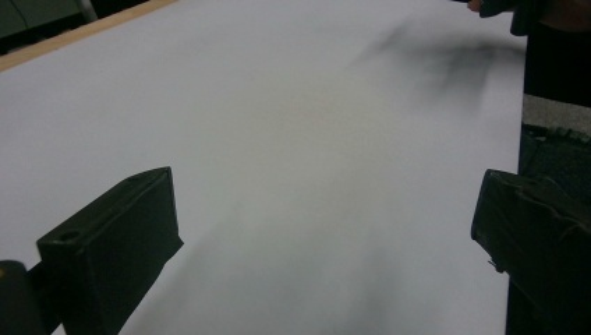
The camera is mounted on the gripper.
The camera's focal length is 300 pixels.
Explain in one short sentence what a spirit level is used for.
A spirit level is used to check whether a surface is truly horizontal or vertical.
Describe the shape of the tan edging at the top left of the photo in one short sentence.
It is a long, narrow, straight strip.
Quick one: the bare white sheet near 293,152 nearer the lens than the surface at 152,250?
No.
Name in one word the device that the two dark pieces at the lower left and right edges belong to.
Gripper
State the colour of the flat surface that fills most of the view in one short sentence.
The surface is white, looking slightly grey in the shadows.
